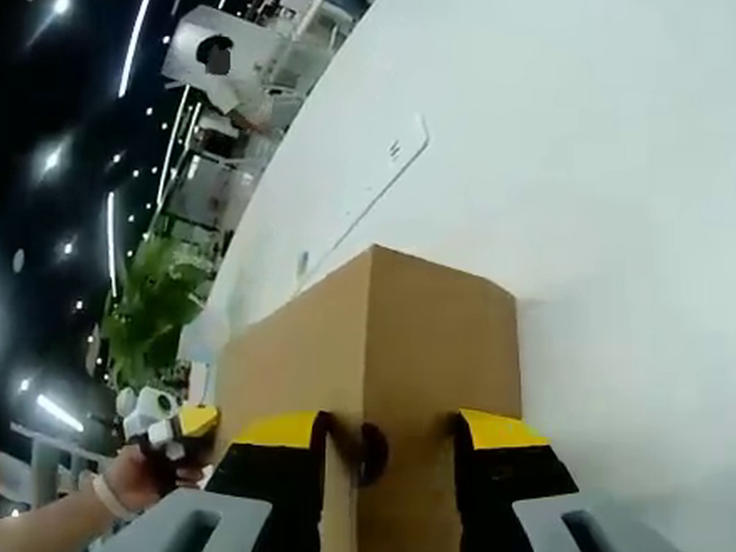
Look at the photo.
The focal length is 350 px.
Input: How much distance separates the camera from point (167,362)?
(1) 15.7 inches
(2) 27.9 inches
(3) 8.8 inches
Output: 2
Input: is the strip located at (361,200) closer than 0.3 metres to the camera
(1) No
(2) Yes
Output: 1
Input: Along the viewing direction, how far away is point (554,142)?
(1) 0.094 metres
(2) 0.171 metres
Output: 2
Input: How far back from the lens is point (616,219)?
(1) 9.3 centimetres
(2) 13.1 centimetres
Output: 2
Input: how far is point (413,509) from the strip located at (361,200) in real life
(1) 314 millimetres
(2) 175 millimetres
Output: 1
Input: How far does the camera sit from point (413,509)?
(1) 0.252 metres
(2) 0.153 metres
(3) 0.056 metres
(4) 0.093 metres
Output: 4
